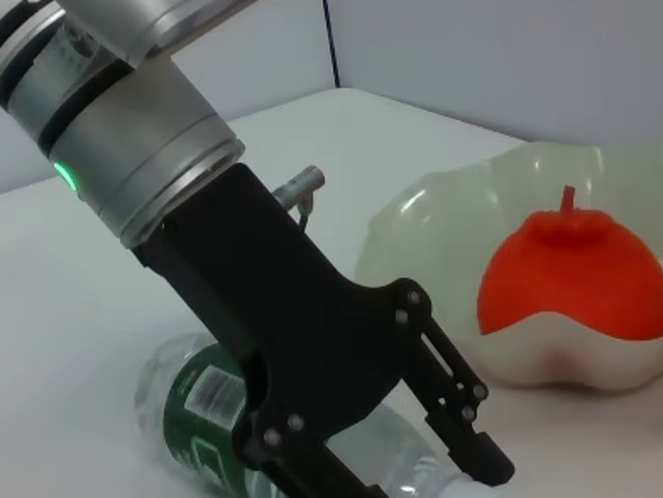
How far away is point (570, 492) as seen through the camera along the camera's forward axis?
428 mm

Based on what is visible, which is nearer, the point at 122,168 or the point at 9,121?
the point at 122,168

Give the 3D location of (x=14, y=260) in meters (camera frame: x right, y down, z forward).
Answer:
(-0.230, 0.008, 0.732)

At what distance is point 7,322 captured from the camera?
642 millimetres

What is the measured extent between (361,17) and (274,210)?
62.8 centimetres

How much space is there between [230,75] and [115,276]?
323 millimetres

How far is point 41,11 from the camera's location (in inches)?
13.05

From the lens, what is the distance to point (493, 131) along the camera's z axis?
32.70 inches

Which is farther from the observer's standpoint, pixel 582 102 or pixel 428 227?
pixel 582 102

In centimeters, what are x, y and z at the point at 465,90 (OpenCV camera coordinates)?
(10.9, -12.9, 84.2)

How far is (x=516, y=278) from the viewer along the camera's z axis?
1.584 ft

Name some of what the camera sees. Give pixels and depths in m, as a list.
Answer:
- orange (567, 280): 0.476 m

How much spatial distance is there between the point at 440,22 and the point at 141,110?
1.805 ft

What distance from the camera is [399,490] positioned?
1.244ft

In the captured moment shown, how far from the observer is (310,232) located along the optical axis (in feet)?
2.299

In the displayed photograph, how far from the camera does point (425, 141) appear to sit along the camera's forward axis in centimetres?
82.8

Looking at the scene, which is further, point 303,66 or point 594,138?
point 303,66

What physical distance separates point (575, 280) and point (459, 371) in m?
0.120
